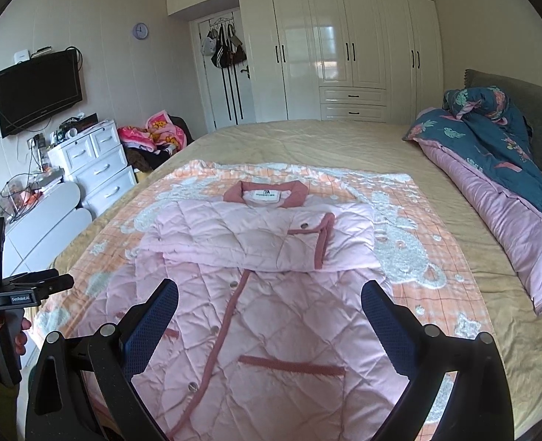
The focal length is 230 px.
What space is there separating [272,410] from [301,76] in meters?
2.746

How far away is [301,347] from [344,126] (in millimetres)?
1491

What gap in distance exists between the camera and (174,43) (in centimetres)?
216.1

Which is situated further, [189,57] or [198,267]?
[189,57]

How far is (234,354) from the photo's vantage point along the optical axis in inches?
10.78

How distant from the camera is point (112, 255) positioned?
0.507 metres

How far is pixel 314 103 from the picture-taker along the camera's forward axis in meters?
2.348

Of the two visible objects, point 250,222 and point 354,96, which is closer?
point 250,222

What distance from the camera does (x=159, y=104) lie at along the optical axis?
7.287ft

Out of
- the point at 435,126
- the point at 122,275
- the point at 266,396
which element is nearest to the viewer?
the point at 266,396

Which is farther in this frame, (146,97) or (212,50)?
(212,50)

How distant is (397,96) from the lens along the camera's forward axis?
2034 mm

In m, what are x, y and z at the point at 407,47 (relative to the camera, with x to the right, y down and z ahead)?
(1.546, -1.941, 1.633)

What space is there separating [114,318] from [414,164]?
3.696 ft

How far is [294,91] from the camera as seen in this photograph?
2.317 metres

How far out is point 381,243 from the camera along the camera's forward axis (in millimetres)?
460

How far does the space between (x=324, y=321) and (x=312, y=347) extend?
47 mm

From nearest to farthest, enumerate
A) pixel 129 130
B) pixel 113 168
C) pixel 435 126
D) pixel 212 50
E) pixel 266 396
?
1. pixel 266 396
2. pixel 435 126
3. pixel 113 168
4. pixel 129 130
5. pixel 212 50

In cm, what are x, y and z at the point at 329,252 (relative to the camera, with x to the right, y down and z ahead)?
(10.5, 5.8, 39.7)

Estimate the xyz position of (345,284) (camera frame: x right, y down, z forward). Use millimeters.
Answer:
(123, 107, 353)

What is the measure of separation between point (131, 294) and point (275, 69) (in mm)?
2649

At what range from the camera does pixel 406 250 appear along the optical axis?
0.431 meters

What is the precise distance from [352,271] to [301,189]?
11.87 inches
